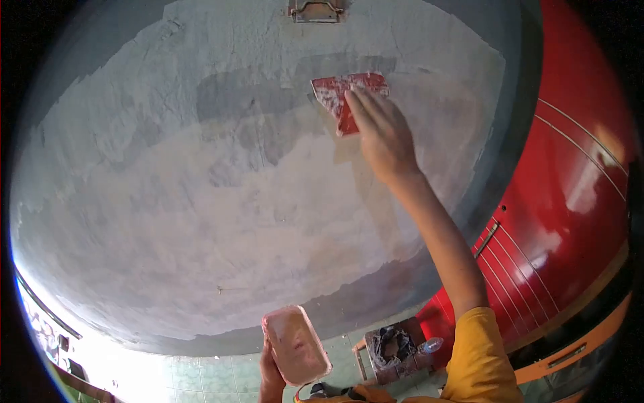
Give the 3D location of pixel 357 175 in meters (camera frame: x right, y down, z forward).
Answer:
(0.068, -0.071, 0.435)

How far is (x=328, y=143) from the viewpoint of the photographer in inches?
14.31

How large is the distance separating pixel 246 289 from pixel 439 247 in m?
0.560

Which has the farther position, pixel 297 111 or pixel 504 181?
pixel 504 181

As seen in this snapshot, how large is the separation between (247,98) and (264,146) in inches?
3.53

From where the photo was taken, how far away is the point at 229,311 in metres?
0.654

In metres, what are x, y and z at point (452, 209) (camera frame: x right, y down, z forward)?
(0.444, 0.000, 0.632)

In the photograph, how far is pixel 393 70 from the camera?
29.6 centimetres

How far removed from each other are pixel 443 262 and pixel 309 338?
0.359m

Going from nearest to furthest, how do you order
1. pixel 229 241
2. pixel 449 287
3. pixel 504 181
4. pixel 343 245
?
pixel 449 287
pixel 229 241
pixel 343 245
pixel 504 181

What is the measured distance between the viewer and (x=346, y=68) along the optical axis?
279 millimetres

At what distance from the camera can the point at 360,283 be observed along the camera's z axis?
0.784 m

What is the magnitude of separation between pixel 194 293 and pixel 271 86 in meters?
0.636

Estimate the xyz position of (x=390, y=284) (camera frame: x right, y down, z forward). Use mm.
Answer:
(308, 361, 912)

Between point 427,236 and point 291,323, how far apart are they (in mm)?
385

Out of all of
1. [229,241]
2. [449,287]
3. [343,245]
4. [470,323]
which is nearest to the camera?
[470,323]

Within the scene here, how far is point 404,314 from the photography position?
1428 millimetres

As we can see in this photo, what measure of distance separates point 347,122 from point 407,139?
0.093 metres

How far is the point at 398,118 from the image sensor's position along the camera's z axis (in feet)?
0.896

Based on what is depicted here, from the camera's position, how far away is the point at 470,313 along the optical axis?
227 mm

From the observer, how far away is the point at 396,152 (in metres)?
0.268
